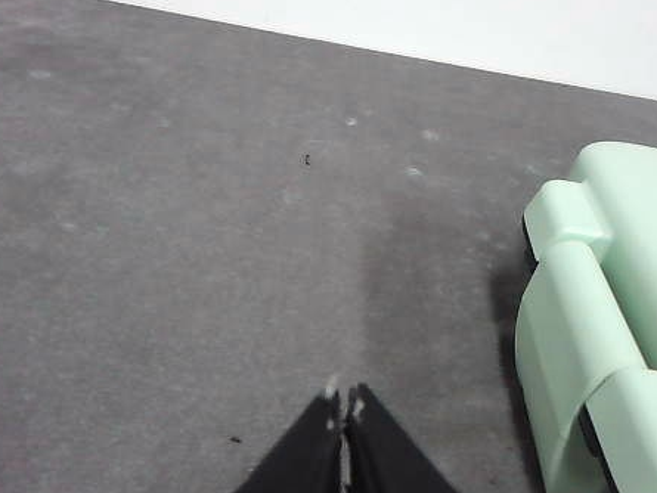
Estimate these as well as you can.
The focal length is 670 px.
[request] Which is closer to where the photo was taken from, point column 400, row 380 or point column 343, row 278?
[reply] Out of point column 400, row 380 and point column 343, row 278, closest to the camera is point column 400, row 380.
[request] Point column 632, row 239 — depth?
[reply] In this image, the depth of point column 632, row 239 is roughly 10.2 in.
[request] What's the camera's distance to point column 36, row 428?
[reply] Relative to the camera, point column 36, row 428 sits at a depth of 9.9 in.
